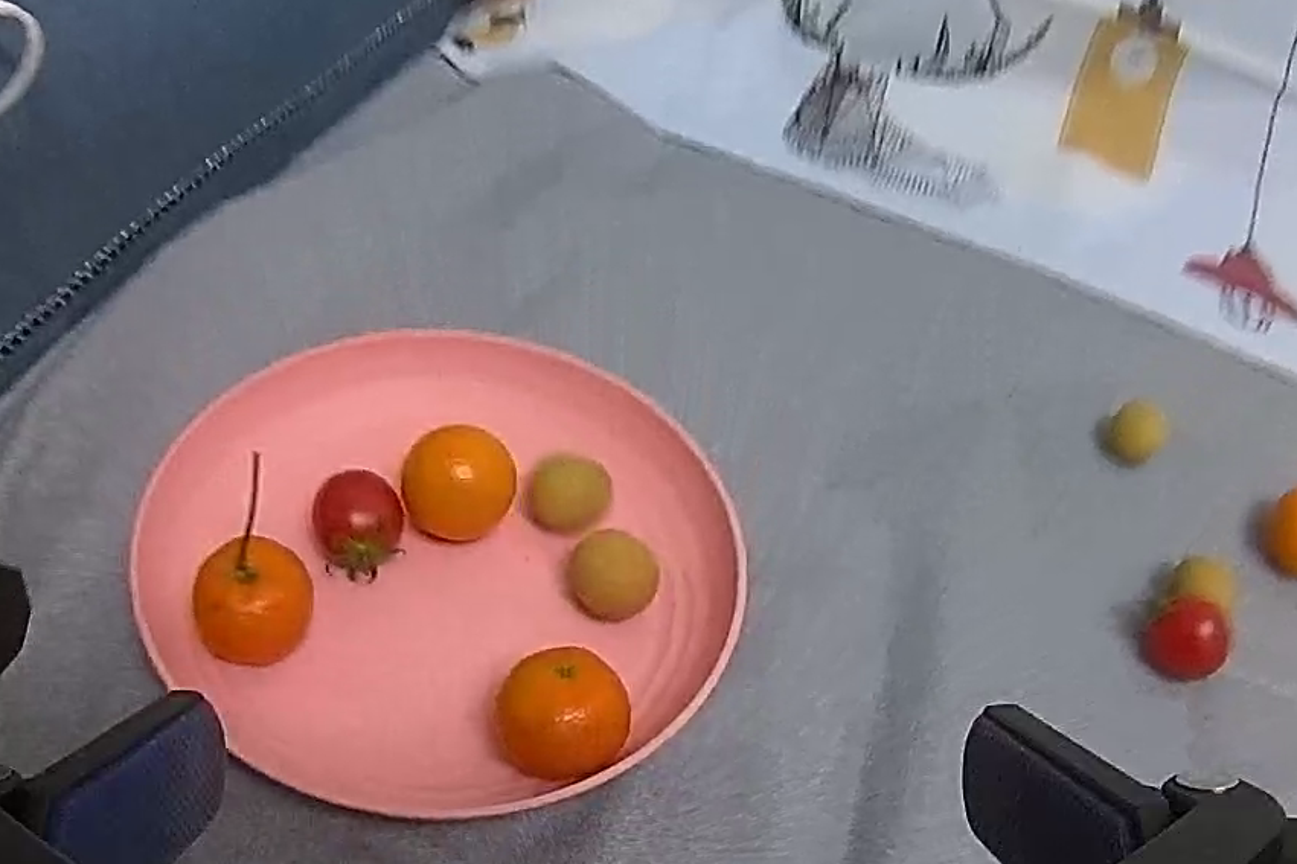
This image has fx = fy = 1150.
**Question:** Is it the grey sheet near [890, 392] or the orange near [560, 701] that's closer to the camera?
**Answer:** The orange, it seems.

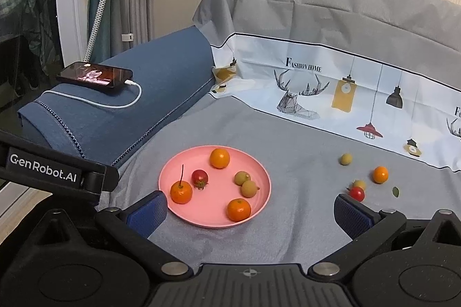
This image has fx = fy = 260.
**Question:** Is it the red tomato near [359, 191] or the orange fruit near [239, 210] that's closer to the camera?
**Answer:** The orange fruit, it seems.

